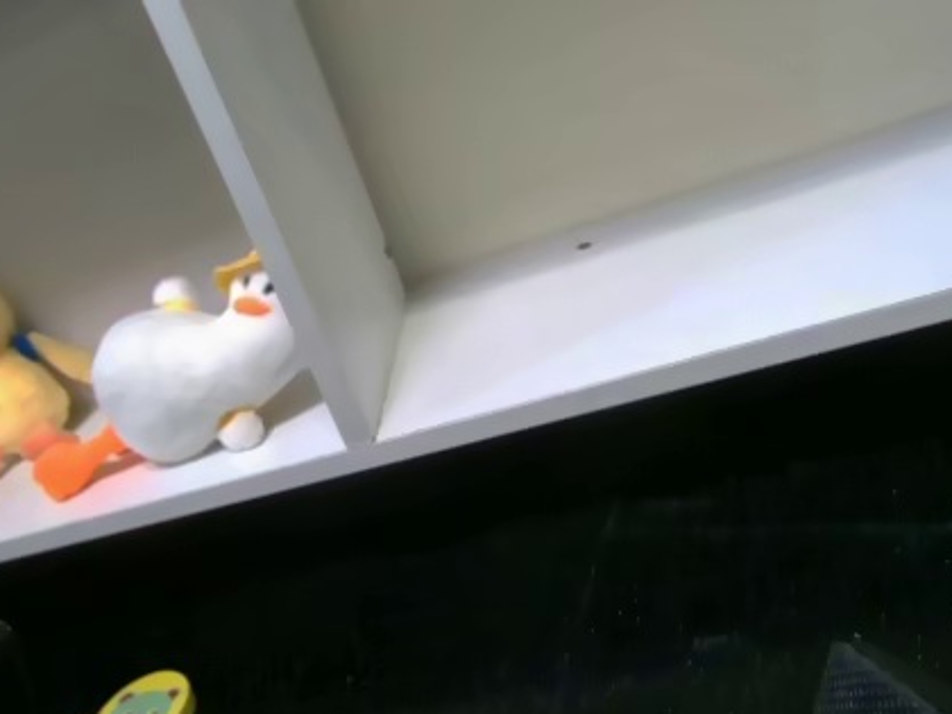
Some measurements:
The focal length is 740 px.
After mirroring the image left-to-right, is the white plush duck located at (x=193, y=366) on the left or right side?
right
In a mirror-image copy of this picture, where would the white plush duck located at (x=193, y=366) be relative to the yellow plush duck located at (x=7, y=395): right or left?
left
